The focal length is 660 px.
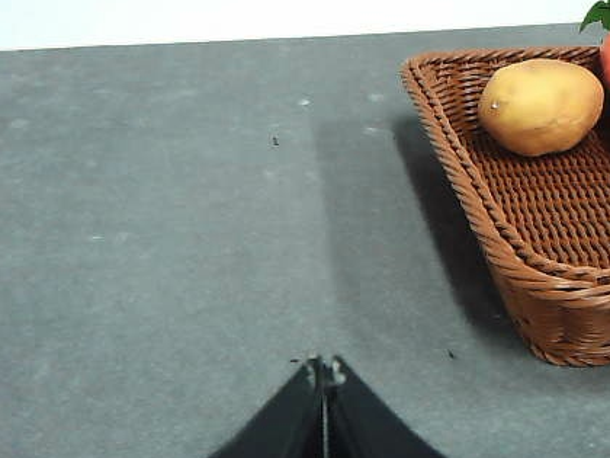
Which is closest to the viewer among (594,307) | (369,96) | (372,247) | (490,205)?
(594,307)

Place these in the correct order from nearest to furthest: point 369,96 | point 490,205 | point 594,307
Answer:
point 594,307 < point 490,205 < point 369,96

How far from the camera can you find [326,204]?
16.62 inches

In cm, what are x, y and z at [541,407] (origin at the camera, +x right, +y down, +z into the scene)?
(9.9, 7.5, 27.2)

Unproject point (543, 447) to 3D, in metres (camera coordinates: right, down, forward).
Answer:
(0.094, 0.086, 0.255)

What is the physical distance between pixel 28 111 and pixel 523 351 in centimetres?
45.5

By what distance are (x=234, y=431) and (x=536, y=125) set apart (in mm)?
266

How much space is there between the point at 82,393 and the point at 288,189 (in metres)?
0.199

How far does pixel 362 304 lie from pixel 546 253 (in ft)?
0.342

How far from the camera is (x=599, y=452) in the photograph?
9.90 inches

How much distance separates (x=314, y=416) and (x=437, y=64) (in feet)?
1.335

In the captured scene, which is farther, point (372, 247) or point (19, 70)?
point (19, 70)

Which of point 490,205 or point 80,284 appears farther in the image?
point 80,284

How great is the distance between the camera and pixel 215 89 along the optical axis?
609 millimetres

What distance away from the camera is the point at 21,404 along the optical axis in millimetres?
283

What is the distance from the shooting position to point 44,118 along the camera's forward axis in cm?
55.4

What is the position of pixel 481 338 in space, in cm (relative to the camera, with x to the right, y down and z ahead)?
(8.4, 5.2, 31.0)

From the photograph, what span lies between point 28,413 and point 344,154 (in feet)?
0.929

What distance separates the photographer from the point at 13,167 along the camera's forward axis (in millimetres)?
475

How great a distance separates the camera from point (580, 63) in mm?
468

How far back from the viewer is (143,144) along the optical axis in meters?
0.505

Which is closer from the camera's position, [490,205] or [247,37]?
[490,205]

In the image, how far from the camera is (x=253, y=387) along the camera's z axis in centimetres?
28.7
